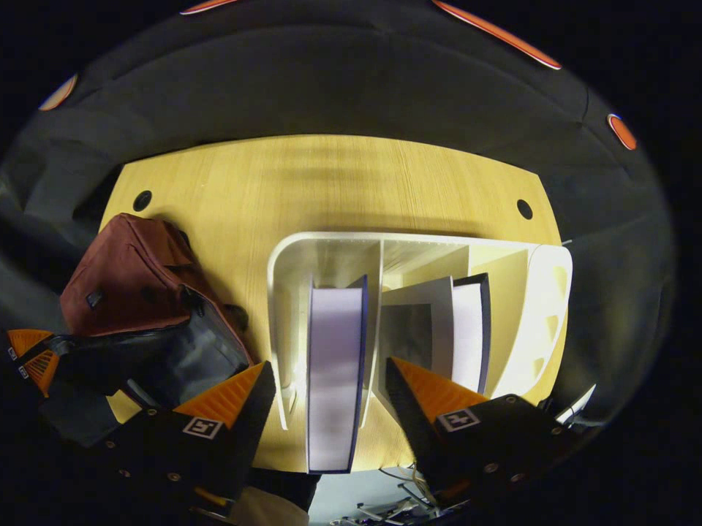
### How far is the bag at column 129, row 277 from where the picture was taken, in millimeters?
217 millimetres

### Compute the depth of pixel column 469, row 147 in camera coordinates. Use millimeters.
395 millimetres

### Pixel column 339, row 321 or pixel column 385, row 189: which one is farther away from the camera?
pixel column 385, row 189

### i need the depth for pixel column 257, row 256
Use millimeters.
341 millimetres

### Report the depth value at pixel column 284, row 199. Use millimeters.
360 millimetres

